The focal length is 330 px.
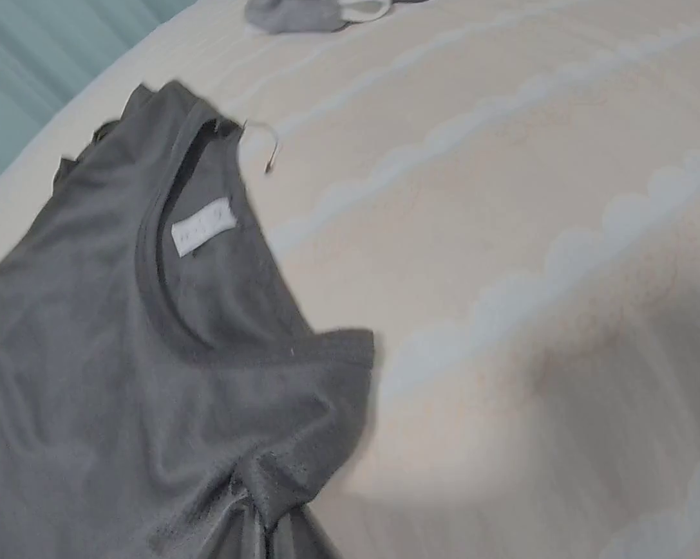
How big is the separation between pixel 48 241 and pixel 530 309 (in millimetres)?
351

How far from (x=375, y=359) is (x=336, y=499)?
4.4 cm

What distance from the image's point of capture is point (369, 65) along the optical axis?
0.21 meters

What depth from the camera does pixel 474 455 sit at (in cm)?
8.4

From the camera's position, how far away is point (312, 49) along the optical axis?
0.25 meters

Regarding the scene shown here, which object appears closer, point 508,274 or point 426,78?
point 508,274

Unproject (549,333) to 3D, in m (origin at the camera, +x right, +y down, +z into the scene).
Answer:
(0.060, 0.014, 0.096)

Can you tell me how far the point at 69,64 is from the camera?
0.96 meters

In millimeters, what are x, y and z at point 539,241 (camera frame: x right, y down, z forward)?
(65, -14, 112)

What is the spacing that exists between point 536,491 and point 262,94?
0.27 metres

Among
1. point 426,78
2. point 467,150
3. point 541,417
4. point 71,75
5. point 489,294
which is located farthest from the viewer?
point 71,75

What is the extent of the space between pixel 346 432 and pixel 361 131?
0.14m

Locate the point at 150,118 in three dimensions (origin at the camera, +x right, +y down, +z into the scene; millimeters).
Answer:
(-160, -145, 239)

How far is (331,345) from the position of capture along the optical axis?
10.5 cm

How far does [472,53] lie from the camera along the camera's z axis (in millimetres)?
185

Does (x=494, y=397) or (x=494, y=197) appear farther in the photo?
(x=494, y=197)

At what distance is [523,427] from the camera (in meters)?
0.08

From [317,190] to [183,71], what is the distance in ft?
1.18

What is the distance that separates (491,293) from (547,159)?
66mm

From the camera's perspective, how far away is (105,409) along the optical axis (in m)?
0.12

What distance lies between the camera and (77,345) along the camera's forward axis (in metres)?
0.14

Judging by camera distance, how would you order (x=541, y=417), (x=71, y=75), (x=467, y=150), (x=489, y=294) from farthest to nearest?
(x=71, y=75) → (x=467, y=150) → (x=489, y=294) → (x=541, y=417)

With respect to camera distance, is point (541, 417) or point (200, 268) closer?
point (541, 417)
